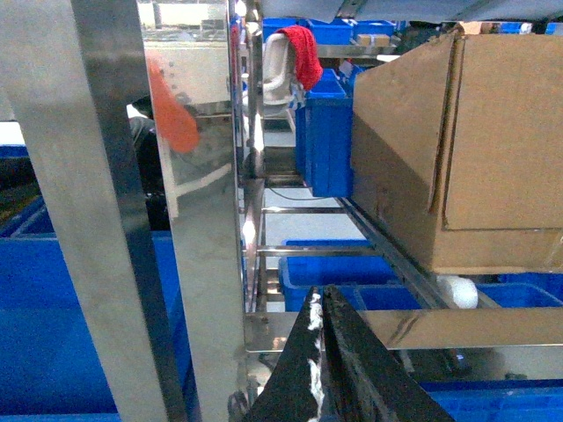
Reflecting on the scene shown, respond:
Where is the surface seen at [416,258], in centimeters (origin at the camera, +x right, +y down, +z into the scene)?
(12.4, 3.9, 35.5)

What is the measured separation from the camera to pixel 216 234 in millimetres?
189

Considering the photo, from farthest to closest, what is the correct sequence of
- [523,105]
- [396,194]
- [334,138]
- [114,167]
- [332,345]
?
[334,138] > [396,194] > [523,105] > [114,167] > [332,345]

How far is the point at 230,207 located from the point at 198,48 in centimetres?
7.4

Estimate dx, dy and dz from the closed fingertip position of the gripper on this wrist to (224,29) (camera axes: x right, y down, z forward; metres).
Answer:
(-0.037, -0.104, 0.052)

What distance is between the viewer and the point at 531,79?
267mm

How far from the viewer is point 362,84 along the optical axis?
510mm

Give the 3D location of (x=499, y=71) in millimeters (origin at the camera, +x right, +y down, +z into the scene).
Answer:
(154, -110, 264)

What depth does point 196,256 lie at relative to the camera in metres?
0.194

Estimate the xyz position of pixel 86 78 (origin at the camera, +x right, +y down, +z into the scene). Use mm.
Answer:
(-83, -58, 145)

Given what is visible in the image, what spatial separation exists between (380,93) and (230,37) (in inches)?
11.96

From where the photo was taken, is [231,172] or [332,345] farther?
[231,172]

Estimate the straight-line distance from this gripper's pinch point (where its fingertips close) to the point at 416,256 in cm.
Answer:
27.7

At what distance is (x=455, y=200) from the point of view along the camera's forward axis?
0.294m

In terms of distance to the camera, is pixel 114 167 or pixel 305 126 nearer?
pixel 114 167

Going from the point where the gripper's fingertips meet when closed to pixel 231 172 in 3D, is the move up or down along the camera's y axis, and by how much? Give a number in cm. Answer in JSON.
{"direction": "up", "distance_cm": 4.7}

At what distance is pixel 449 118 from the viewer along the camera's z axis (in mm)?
280

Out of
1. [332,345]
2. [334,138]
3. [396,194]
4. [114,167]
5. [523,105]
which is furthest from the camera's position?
[334,138]

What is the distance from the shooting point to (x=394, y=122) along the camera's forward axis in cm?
38.8

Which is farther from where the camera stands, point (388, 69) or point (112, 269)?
point (388, 69)

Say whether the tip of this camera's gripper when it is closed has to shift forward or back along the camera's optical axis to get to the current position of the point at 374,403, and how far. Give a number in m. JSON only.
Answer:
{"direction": "back", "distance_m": 0.036}

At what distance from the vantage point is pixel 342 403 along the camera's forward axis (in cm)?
8.1

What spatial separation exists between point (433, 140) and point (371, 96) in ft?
0.636

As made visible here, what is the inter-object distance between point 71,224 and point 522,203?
0.326 metres

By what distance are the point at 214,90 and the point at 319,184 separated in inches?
19.63

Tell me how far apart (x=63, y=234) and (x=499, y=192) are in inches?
12.19

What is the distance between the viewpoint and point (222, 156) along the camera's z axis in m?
0.171
